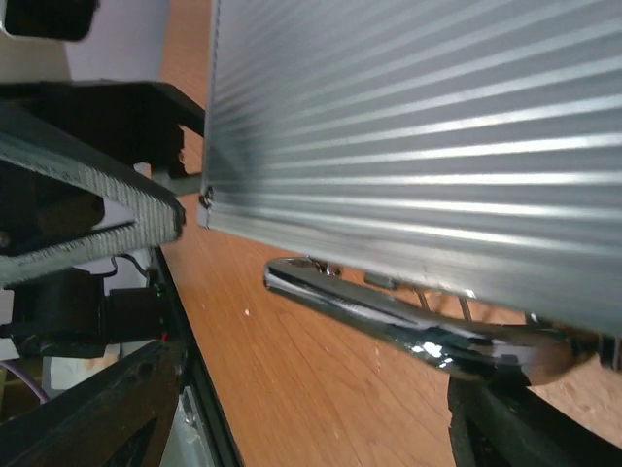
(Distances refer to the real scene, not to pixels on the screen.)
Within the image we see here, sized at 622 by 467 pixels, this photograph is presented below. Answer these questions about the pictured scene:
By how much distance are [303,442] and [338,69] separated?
7.94 inches

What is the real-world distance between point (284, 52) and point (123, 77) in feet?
1.821

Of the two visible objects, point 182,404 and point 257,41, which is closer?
point 257,41

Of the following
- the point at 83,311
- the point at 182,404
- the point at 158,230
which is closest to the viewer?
the point at 158,230

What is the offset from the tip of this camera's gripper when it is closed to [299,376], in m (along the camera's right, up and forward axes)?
(-0.008, -0.051, 0.126)

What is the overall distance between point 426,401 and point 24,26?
21.4 centimetres

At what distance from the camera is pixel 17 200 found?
0.134 m

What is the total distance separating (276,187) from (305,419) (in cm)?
15.4

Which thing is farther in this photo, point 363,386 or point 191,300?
point 191,300

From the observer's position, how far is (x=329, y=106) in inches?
3.91

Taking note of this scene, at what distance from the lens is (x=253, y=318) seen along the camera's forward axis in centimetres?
27.4

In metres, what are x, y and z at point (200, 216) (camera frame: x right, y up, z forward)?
(-0.052, 0.007, 0.179)

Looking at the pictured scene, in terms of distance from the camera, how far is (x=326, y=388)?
0.200 meters

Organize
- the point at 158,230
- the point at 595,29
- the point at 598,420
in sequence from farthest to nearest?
the point at 158,230 → the point at 598,420 → the point at 595,29

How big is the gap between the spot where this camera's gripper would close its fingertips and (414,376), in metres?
0.074

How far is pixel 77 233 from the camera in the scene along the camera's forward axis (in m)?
0.136

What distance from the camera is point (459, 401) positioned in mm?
88

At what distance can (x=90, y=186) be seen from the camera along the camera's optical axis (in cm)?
12.2

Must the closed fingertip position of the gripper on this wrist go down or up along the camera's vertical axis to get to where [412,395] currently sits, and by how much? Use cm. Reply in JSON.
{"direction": "down", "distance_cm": 3.3}

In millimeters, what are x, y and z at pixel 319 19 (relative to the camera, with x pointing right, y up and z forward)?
(2, 60, 107)

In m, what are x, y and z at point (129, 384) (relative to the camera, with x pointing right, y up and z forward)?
(-0.034, -0.029, 0.071)

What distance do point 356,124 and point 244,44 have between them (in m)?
0.085

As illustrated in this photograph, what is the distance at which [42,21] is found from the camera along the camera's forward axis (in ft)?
0.497

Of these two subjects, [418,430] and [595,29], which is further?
[418,430]

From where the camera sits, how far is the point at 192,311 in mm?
388

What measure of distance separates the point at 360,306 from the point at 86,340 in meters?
0.390

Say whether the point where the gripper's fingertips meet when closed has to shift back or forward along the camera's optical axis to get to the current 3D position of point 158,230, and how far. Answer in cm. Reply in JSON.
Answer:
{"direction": "forward", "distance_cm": 3.5}
